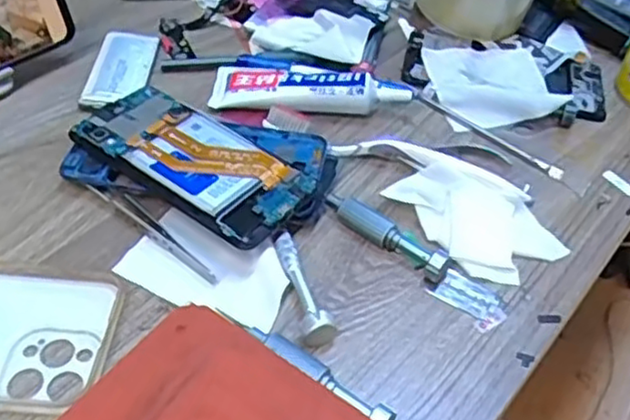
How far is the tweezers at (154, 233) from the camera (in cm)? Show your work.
Edges: (86, 184), (215, 284)
Actual size across the view ≈ 9.6 cm
Size in pixels = √((215 - 86)² + (284 - 184)²) = 163 px
Focal length ≈ 700 px
Depth = focal length × actual size / size in pixels = 700 × 9.6 / 163 = 41.2 cm
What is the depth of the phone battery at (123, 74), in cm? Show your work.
Edges: (131, 32), (99, 108)
Actual size across the view ≈ 6.1 cm
Size in pixels = √((131 - 99)² + (108 - 32)²) = 82 px
Depth = focal length × actual size / size in pixels = 700 × 6.1 / 82 = 52.1 cm
